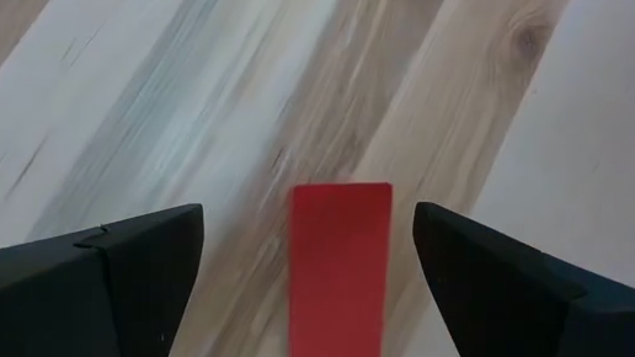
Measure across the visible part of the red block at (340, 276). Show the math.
Actual span: about 3.3 cm
Edges: (289, 276), (384, 276)
Span in the image = 384 - 289 = 95 px
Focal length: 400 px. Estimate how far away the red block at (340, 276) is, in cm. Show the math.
Depth = focal length * actual span / span in the image = 400 * 3.3 / 95 = 13.9 cm
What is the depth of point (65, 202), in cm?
14.1
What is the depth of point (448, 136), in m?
0.152
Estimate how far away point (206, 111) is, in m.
0.150
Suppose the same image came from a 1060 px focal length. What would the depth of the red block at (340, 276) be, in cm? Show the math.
Depth = focal length * actual span / span in the image = 1060 * 3.3 / 95 = 36.8 cm
